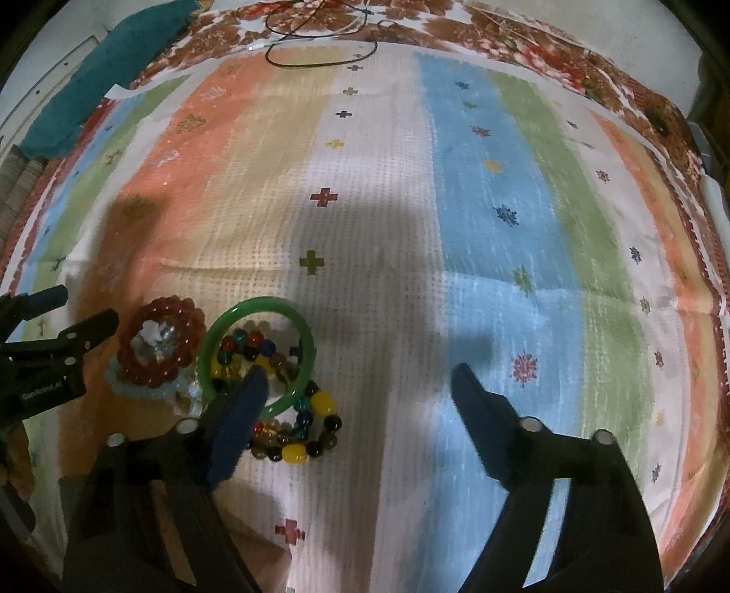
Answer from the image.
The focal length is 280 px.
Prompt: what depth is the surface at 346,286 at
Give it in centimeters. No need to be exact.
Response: 17 cm or so.

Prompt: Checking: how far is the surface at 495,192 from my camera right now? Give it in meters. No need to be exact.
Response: Around 0.20 m.

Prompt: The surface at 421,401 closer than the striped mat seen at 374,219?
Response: Yes.

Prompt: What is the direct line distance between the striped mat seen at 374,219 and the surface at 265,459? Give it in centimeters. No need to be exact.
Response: My estimate is 17 cm.

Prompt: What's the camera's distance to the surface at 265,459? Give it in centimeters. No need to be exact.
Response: Maybe 14 cm.

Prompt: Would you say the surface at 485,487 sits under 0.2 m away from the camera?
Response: Yes.

